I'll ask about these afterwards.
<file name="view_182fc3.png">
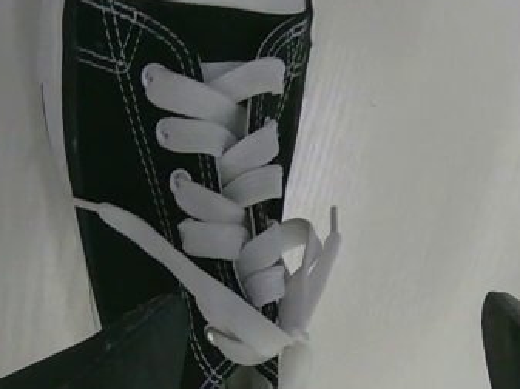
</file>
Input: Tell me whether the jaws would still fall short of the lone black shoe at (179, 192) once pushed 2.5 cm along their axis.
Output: yes
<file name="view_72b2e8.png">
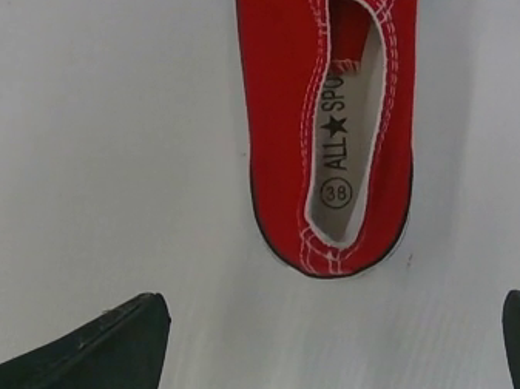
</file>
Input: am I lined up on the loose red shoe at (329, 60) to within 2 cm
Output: yes
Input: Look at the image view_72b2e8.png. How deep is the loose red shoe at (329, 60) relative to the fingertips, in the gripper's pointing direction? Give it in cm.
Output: 11.5 cm
